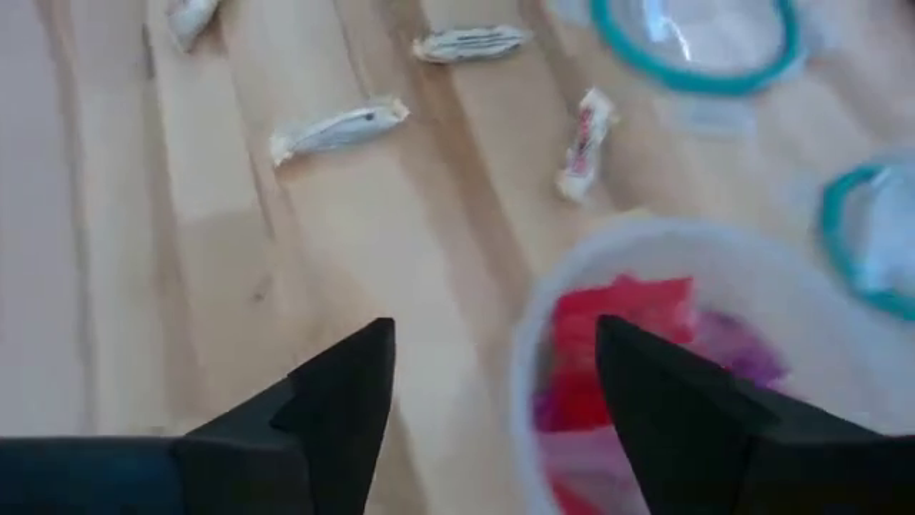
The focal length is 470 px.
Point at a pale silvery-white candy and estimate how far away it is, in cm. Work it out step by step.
Position in the image: (306, 138)
Edges: (271, 150), (406, 108)
Span in the image = sqrt((406 - 271)^2 + (150 - 108)^2) = 141 px
True span ≈ 8.4 cm
Depth = focal length * true span / span in the image = 470 * 8.4 / 141 = 28.0 cm
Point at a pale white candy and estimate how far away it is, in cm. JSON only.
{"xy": [576, 178], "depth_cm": 28.4}
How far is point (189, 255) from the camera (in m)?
0.24
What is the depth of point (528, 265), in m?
0.26
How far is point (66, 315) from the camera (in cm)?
22.5
